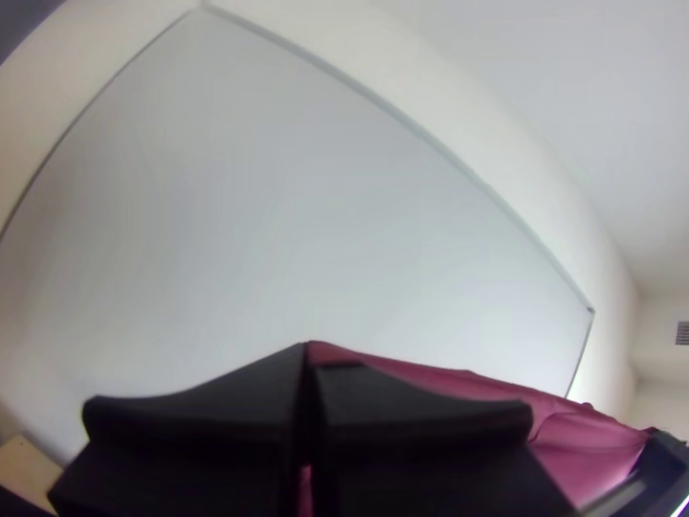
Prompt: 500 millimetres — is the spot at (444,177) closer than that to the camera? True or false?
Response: False

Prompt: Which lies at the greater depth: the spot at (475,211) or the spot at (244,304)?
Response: The spot at (475,211)

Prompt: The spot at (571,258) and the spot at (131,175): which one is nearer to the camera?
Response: The spot at (131,175)

